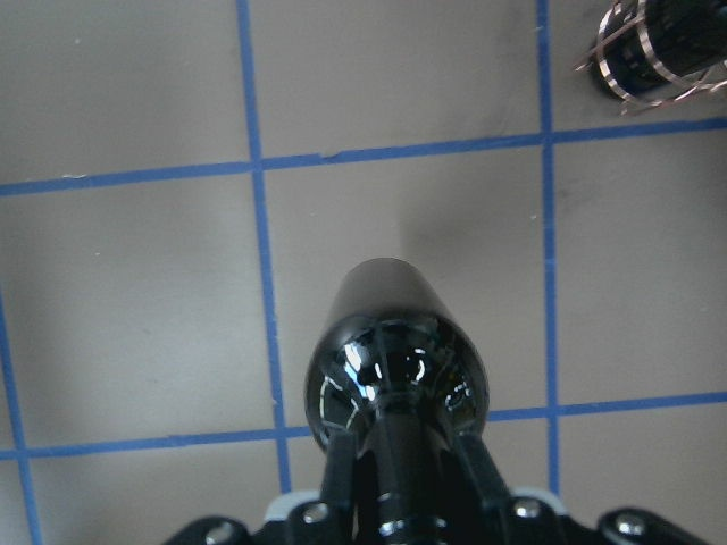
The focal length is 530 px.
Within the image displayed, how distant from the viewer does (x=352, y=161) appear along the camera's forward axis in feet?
1.453

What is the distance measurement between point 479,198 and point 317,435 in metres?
0.299

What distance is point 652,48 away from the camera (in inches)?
13.27

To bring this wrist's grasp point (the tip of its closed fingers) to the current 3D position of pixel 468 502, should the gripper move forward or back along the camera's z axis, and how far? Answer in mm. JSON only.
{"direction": "back", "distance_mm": 41}

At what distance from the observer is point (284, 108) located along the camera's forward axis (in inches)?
17.23

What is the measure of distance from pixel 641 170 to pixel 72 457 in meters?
0.564

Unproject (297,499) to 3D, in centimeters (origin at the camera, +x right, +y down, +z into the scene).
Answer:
(-1.7, 5.2, 11.9)

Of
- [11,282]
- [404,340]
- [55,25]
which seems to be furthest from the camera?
[11,282]

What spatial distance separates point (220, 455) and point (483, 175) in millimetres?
342

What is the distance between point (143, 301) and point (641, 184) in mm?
440

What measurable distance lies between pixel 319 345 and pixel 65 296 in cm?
35.4

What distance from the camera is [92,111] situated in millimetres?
439

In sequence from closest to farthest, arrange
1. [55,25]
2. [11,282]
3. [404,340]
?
[404,340] < [55,25] < [11,282]

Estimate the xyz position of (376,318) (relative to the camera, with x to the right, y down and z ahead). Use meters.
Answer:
(0.003, 0.019, 0.203)

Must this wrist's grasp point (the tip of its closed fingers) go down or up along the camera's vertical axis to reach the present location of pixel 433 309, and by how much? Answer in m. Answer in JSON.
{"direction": "up", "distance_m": 0.043}

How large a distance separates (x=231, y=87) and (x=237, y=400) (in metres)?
0.270

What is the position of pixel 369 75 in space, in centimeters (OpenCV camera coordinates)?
(0.0, -16.0, 43.4)

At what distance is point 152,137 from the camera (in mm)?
441

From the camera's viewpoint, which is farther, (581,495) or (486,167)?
(581,495)

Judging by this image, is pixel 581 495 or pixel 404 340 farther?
pixel 581 495

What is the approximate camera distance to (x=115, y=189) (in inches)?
17.59

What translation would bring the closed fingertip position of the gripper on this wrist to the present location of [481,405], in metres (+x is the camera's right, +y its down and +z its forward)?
(0.031, -0.008, 0.039)

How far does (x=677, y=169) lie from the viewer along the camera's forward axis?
1.451ft

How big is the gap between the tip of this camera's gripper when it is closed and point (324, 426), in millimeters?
43

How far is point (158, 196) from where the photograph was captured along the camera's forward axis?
1.468 ft

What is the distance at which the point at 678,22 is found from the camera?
0.978ft

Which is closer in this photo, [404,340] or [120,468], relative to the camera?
[404,340]
